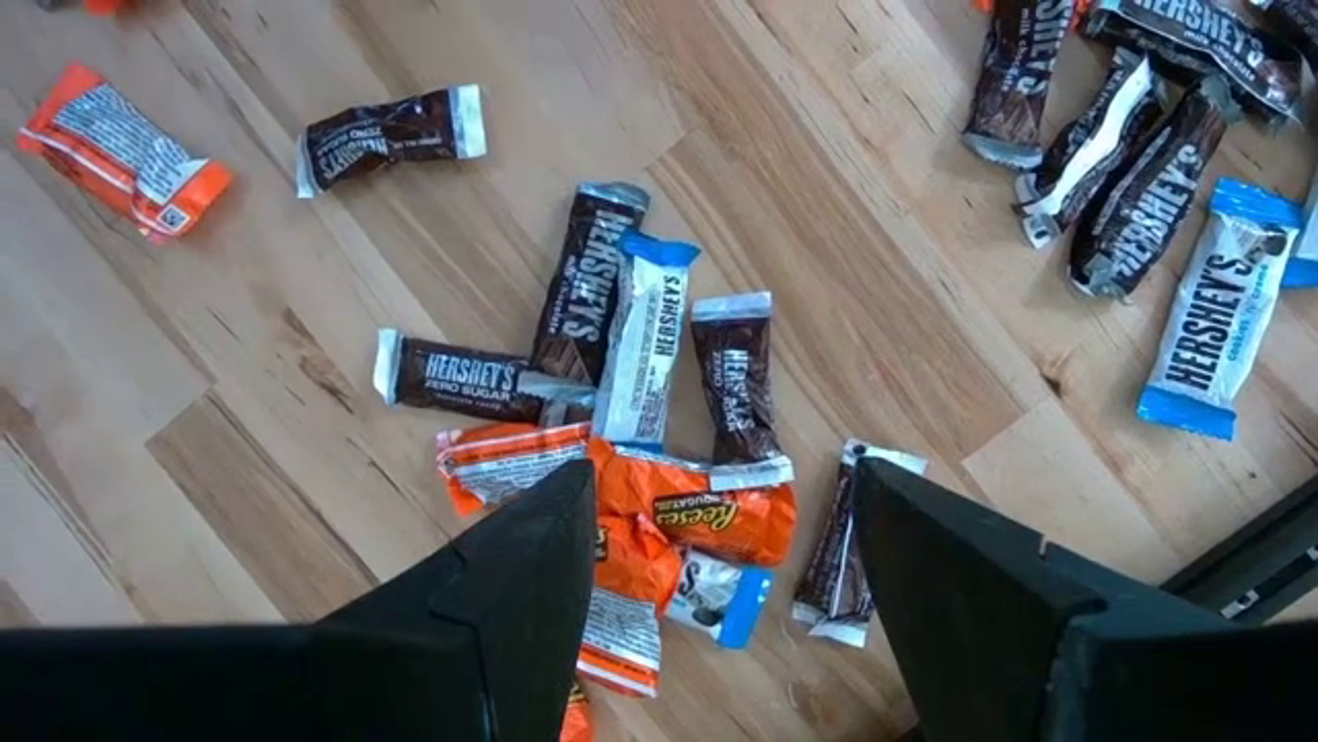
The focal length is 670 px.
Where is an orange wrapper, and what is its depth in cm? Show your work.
Pixel: (89, 132)
Opposite edges: (46, 101), (200, 215)
Size in pixels = sqrt((200 - 46)^2 + (215 - 101)^2) = 192 px
Real size: about 7.7 cm
Distance from the camera = focal length * real size / size in pixels = 670 * 7.7 / 192 = 26.9 cm
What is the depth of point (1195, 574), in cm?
26.2
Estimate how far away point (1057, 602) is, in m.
0.062
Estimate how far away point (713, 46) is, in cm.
26.2
